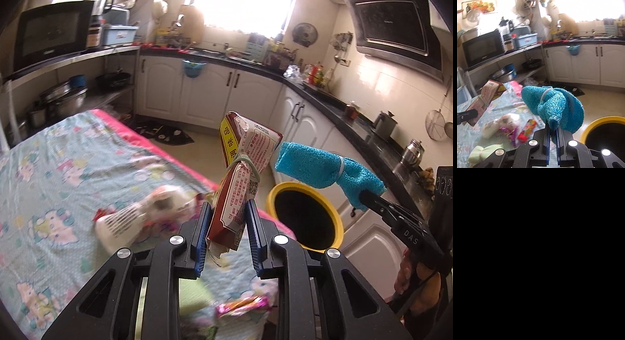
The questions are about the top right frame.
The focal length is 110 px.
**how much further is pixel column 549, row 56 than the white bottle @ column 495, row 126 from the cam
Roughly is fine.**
132 centimetres.

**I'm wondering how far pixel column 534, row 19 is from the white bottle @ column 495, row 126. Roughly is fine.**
197 centimetres.

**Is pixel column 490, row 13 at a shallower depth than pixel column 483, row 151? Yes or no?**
No.

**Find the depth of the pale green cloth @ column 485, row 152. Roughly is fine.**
25 centimetres.

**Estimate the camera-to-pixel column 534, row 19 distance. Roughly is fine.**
177 centimetres.

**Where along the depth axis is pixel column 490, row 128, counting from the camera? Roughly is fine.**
35 centimetres.

